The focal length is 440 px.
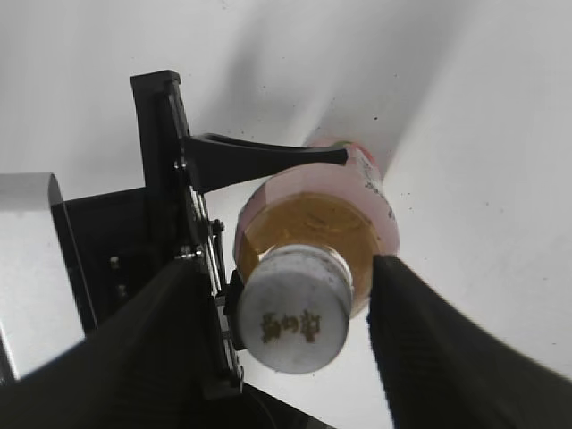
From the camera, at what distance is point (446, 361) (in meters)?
0.07

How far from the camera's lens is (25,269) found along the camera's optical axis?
116 mm

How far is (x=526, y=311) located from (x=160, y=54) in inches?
12.54

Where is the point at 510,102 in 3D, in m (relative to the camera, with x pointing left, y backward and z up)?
(-0.144, -0.287, 0.062)

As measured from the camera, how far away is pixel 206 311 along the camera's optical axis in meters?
0.20

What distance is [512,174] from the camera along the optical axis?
293 millimetres

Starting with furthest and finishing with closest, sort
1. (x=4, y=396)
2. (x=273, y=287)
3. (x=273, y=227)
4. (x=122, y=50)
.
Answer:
1. (x=122, y=50)
2. (x=273, y=227)
3. (x=273, y=287)
4. (x=4, y=396)

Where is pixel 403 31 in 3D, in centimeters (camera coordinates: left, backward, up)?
(-7.6, -29.2, 11.0)

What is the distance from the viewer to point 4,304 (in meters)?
0.12

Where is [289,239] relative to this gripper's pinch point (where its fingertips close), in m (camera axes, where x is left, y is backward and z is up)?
(-0.001, -0.013, 0.013)

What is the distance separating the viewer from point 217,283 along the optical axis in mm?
208

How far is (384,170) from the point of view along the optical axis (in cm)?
30.8

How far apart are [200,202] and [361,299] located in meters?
0.09

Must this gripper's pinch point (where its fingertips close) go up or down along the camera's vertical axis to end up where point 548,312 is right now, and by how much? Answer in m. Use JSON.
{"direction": "down", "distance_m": 0.053}

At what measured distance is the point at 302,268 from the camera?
0.10 metres

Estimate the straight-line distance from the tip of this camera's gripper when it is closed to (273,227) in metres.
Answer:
0.02

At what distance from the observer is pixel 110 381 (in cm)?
6.7

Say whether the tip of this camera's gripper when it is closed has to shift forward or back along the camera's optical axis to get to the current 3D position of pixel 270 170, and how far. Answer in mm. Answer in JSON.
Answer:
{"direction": "forward", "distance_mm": 65}

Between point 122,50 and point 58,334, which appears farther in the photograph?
point 122,50

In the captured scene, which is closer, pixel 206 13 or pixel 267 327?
pixel 267 327

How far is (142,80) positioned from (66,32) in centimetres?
20.2

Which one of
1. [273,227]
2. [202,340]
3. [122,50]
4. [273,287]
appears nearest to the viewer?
[273,287]

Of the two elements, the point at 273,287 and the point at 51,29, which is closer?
the point at 273,287

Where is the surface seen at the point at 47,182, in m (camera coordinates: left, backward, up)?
(0.067, -0.124, 0.004)

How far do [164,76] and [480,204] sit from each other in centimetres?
22.2

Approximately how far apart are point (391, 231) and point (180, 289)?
77 mm

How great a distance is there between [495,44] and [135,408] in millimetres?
294
